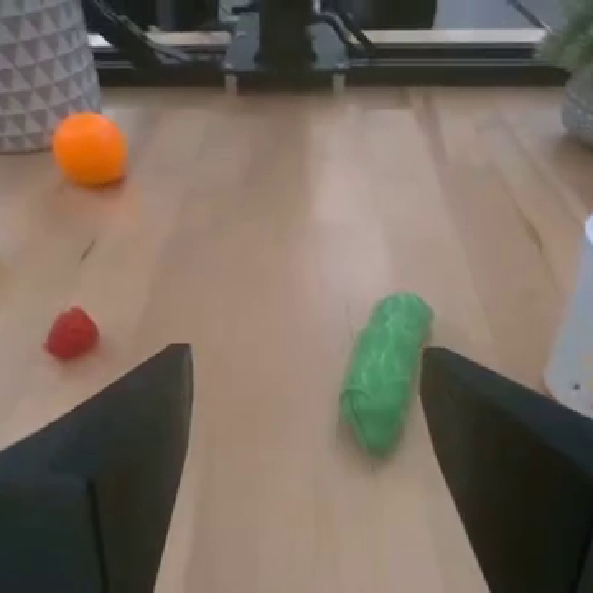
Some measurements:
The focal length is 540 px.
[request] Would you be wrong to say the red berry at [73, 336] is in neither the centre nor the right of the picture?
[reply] No.
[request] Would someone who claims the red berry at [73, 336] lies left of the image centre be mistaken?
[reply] No.
